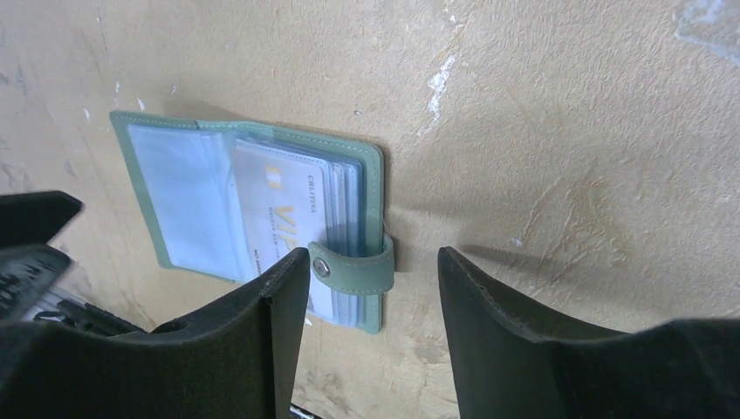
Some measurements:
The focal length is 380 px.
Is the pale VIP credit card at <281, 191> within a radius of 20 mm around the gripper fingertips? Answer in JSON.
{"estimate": false}
